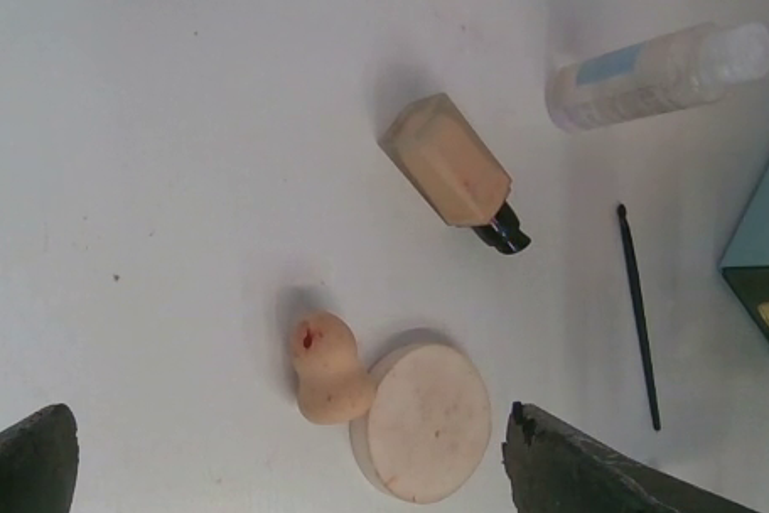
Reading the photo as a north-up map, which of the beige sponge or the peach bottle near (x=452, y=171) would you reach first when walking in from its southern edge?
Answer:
the beige sponge
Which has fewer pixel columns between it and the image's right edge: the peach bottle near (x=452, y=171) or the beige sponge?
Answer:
the peach bottle
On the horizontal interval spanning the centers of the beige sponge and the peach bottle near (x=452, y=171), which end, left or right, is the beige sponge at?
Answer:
left
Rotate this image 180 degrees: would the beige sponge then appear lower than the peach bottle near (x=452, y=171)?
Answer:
no
